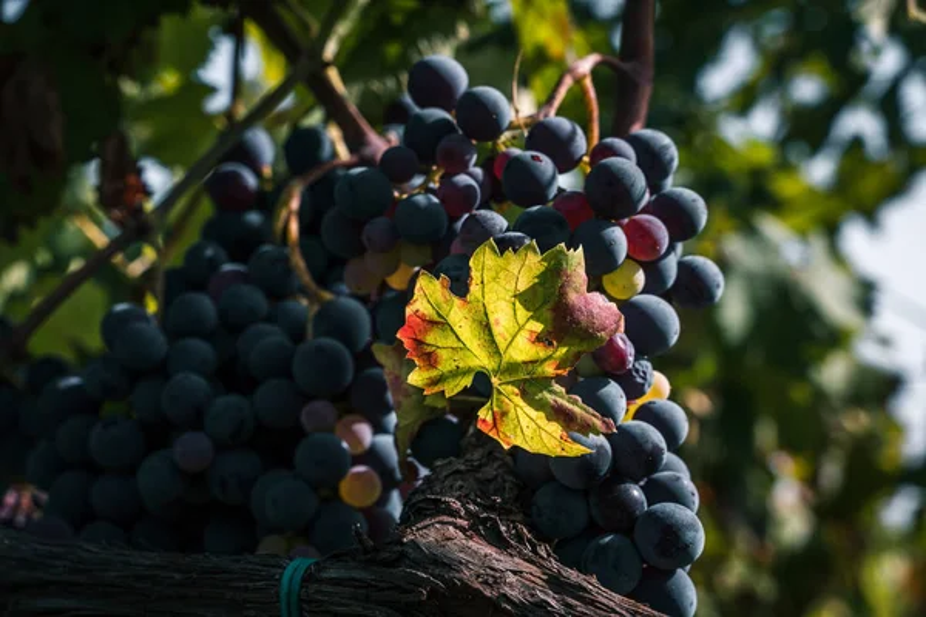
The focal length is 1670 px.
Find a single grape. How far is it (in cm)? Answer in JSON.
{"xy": [669, 536], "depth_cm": 34.5}
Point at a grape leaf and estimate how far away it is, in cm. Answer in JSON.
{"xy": [513, 343], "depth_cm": 34.5}
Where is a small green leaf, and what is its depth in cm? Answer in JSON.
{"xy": [406, 395], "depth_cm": 38.2}
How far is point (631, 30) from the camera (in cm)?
44.7
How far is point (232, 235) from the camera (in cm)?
47.6
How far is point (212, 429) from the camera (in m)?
0.413
